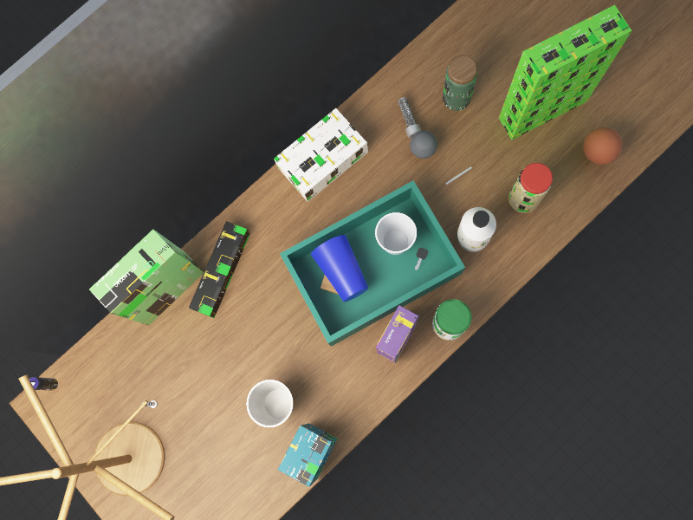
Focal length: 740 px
Work out how far the spot at (477, 214) is from the camera's viewpoint. In m, please. 1.36
In three-dimensional space, how far apart are the spot at (555, 412) and the ball at (602, 146), in m? 1.01
How far is the ball at (602, 146) from me, looking through this camera, in m? 1.44
distance from the jar at (459, 82) to the box at (146, 279), in m? 0.69
please estimate depth for the spot at (399, 483)
In m, please. 2.18
If I'm looking through this camera, how far away is the box at (146, 279), in m? 1.31
